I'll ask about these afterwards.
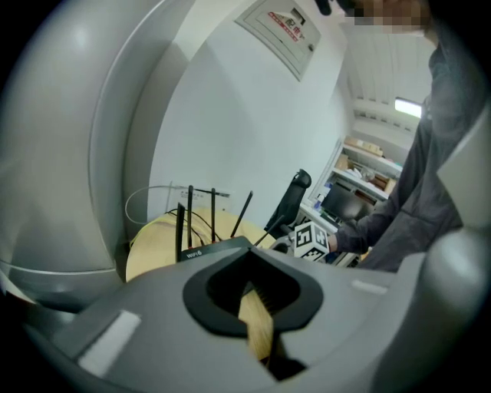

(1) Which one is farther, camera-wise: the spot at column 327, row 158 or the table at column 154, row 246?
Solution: spot at column 327, row 158
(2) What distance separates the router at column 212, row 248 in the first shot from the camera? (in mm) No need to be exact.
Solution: 320
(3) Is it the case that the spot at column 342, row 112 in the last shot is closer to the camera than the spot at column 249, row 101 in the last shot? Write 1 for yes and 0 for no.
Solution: 0
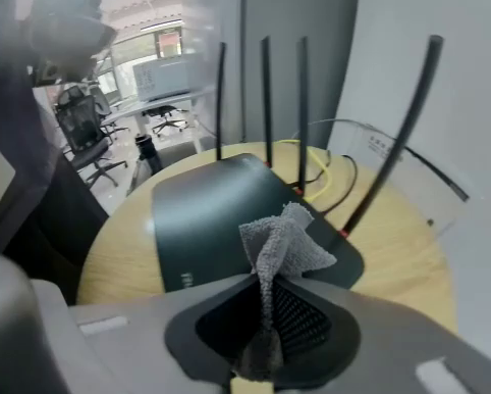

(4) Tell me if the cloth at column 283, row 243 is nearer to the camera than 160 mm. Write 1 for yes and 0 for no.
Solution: 1
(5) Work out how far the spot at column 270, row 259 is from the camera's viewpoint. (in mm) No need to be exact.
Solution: 102
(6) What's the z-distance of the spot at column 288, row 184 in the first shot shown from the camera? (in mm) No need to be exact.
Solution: 893
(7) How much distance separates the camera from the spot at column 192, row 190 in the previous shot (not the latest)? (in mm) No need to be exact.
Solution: 227
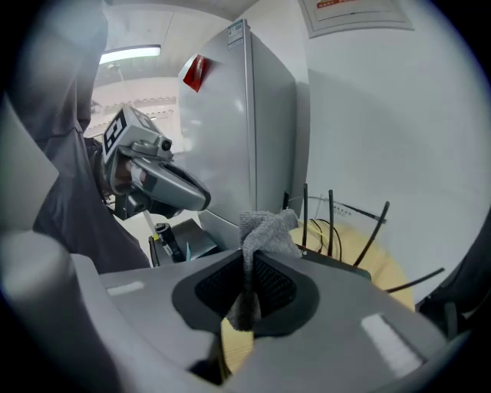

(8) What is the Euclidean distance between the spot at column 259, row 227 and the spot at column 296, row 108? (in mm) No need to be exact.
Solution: 844
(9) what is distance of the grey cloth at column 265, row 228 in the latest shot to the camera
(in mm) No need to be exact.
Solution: 108
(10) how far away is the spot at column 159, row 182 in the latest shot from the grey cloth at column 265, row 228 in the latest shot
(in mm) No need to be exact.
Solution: 128
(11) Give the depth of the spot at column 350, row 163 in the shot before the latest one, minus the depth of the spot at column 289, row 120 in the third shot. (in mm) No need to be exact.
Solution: -260
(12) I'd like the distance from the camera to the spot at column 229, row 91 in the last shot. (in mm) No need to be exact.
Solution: 309
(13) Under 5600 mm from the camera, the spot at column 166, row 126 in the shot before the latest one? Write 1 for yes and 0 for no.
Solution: 1
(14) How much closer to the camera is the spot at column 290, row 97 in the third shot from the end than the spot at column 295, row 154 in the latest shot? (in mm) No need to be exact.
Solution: 235
